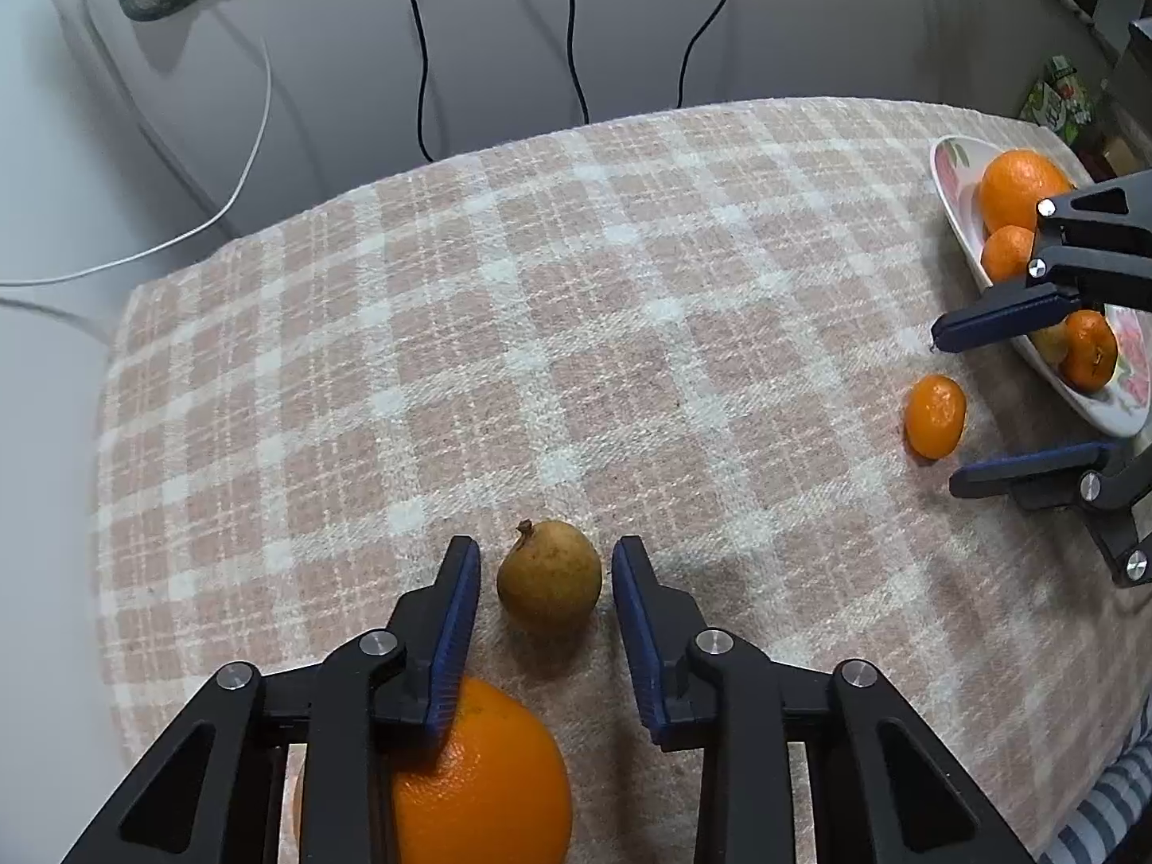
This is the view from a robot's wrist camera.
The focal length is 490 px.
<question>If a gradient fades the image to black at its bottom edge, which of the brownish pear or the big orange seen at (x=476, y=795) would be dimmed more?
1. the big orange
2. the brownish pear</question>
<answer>1. the big orange</answer>
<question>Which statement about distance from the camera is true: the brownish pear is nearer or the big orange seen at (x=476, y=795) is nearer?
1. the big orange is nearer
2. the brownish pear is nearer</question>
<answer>1. the big orange is nearer</answer>
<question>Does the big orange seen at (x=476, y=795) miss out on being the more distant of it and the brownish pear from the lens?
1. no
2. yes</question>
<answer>2. yes</answer>
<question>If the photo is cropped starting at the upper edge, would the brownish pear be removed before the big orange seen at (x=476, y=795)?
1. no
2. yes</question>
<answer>2. yes</answer>
